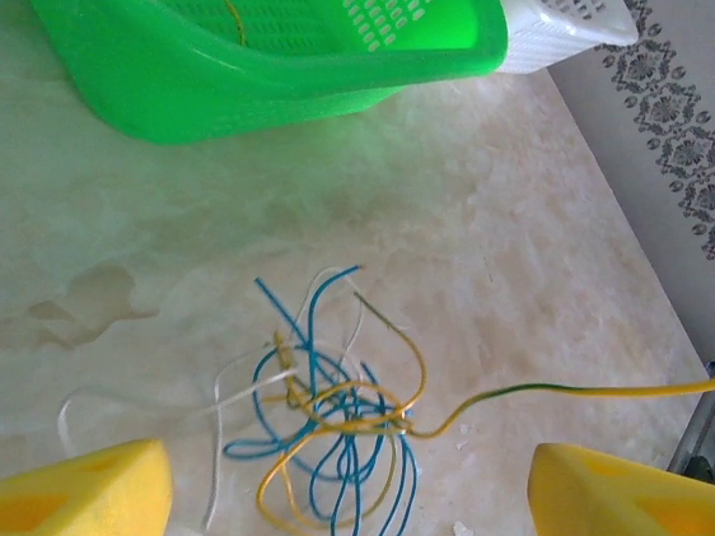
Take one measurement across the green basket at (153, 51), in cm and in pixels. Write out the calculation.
Physical size ≈ 21.7 cm
Edges: (62, 58), (503, 58)
Size in the image = 503 - 62 = 441 px
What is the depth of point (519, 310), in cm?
37.6
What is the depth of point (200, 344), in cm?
21.5
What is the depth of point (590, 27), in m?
0.380
